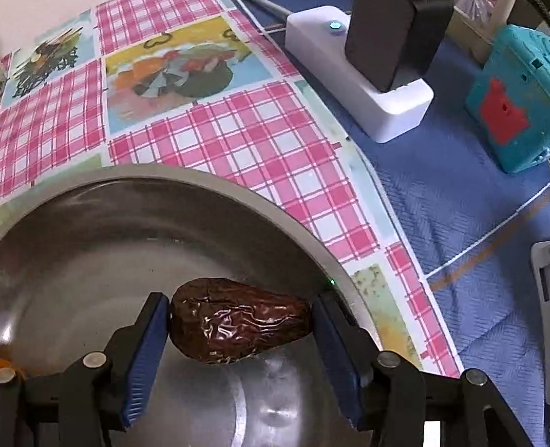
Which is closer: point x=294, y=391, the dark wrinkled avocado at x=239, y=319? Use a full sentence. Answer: In the comparison between point x=294, y=391 and the dark wrinkled avocado at x=239, y=319, the closer to the camera is the dark wrinkled avocado at x=239, y=319.
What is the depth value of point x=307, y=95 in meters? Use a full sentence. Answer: From where the picture was taken, point x=307, y=95 is about 0.188 m away.
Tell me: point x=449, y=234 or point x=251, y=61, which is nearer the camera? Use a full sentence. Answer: Of point x=449, y=234 and point x=251, y=61, the shallower in depth is point x=449, y=234.
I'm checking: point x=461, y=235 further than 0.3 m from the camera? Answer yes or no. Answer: no
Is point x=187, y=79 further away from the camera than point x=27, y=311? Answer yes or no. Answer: yes
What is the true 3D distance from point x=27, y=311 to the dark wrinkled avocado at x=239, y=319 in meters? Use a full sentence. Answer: From point x=27, y=311 to the dark wrinkled avocado at x=239, y=319 it is 0.135 m.
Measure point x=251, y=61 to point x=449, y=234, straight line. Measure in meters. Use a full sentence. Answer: In the real scene, point x=251, y=61 and point x=449, y=234 are separated by 0.173 m, point to point.
